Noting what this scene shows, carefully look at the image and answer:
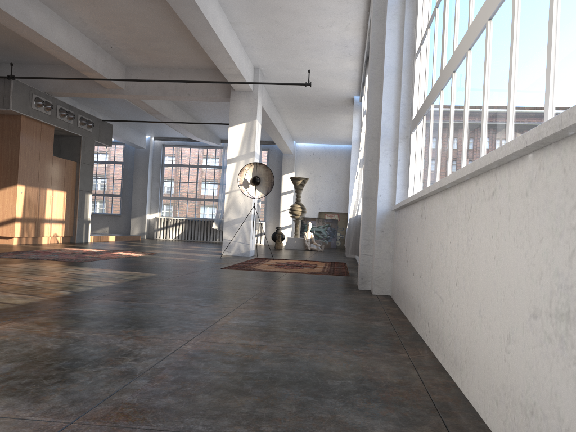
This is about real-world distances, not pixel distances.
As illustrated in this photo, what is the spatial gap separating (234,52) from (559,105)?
26.1ft

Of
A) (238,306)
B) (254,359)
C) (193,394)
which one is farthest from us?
(238,306)

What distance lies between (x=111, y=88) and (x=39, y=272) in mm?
6636

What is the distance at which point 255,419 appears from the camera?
153 cm

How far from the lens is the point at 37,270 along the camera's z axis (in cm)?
550

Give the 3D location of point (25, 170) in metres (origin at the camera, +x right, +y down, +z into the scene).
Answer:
(-6.05, -1.20, 10.62)

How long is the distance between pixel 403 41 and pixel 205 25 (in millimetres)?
3507

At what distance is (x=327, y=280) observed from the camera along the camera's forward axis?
6.02m

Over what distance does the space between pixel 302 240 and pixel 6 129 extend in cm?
855

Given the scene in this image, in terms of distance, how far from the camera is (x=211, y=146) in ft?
64.2

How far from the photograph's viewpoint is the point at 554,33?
1486 millimetres

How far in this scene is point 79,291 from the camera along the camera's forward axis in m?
4.06

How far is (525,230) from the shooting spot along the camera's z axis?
133 centimetres

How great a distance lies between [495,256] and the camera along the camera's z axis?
1.58m

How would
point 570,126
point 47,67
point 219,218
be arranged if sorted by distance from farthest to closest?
point 219,218, point 47,67, point 570,126

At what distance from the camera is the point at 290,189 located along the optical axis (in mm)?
18981

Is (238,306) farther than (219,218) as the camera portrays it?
No

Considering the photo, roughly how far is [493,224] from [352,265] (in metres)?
7.71

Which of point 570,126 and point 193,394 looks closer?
point 570,126

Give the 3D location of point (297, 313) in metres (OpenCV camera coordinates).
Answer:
(-0.08, 0.62, 3.53)

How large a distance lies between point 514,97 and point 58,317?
8.88ft

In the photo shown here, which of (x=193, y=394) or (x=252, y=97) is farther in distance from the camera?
(x=252, y=97)

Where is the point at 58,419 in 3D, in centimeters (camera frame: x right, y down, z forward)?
(-73, 56, 146)
